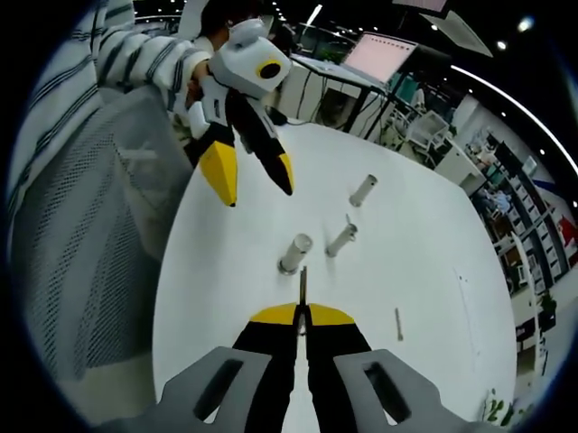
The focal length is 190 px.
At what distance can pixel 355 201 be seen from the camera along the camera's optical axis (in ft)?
1.110

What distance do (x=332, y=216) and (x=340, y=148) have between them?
9.79 inches

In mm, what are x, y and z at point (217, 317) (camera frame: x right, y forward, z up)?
(-86, 173, -103)

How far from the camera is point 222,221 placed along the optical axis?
243mm

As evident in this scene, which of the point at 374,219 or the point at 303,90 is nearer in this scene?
the point at 374,219

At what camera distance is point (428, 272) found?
0.305 meters

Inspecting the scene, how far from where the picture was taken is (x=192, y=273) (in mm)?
190

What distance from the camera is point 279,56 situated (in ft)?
0.447

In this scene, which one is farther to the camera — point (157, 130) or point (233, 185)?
point (157, 130)

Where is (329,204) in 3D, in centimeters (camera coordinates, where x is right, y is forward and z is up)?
(5.3, 32.4, 2.8)

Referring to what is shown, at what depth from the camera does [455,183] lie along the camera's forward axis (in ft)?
8.072

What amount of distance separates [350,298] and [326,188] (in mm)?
200

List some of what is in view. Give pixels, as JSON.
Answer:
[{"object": "cotter pin", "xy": [302, 284]}]

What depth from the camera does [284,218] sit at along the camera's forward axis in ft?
0.908

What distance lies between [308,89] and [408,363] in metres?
2.104

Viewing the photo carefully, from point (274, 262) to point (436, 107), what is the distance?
638.2 centimetres

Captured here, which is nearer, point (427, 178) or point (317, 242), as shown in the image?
point (317, 242)

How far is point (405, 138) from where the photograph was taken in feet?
6.041
